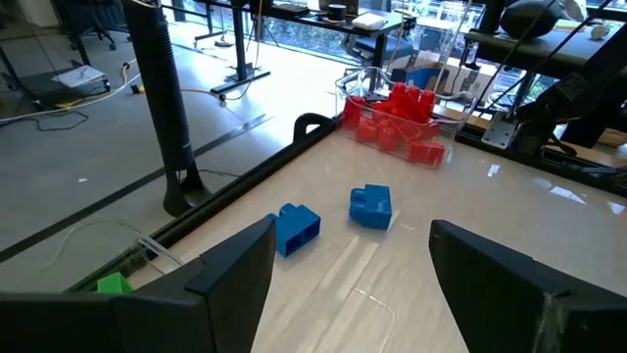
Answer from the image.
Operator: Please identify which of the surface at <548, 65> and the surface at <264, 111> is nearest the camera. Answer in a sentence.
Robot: Measured from the camera, the closer of the surface at <548, 65> and the surface at <264, 111> is the surface at <548, 65>.
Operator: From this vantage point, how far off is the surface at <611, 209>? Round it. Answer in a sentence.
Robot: From the look of it, the surface at <611, 209> is 0.5 m from the camera.
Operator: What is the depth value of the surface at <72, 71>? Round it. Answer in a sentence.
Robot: The surface at <72, 71> appears at a camera distance of 2.7 m.
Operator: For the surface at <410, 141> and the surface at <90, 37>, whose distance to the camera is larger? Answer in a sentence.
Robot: Given the surface at <410, 141> and the surface at <90, 37>, the farther one from the lens is the surface at <90, 37>.
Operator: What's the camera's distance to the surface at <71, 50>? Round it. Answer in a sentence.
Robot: The camera sees the surface at <71, 50> at a depth of 3.3 m.
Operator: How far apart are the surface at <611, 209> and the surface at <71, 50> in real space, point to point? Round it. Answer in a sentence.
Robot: The estimated distance from the surface at <71, 50> to the surface at <611, 209> is 4.3 m.
